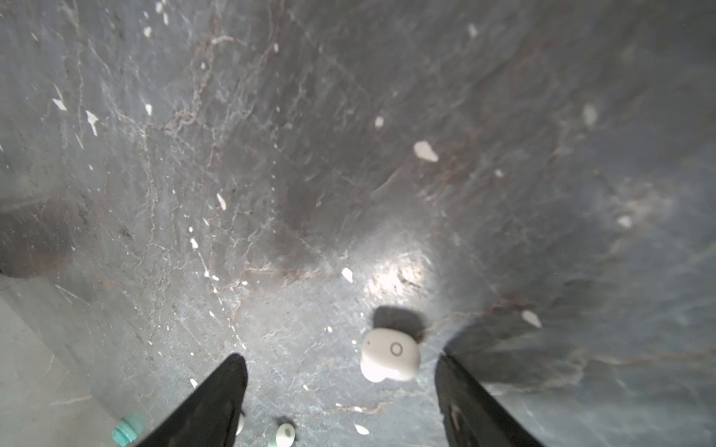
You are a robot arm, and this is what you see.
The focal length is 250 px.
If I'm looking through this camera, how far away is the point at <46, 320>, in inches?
Roughly 14.3 in.
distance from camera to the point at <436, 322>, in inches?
Roughly 3.5 in.
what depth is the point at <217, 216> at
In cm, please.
Roughly 11.3 cm.
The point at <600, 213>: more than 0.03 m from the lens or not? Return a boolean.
True
